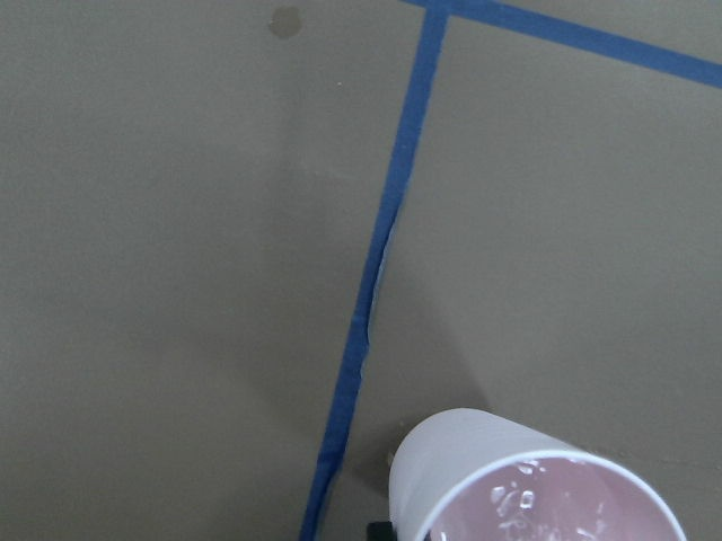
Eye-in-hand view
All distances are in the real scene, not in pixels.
| the spot at (452, 334) ↔ the spot at (386, 395) distance | 3.8cm |
| the spot at (351, 156) depth estimate | 21.7cm |
| the spot at (194, 151) distance from viewpoint | 21.3cm |
| Euclidean the spot at (397, 55)–the spot at (208, 383) | 15.6cm |
| measured distance the spot at (351, 156) to the spot at (194, 151) | 6.4cm |
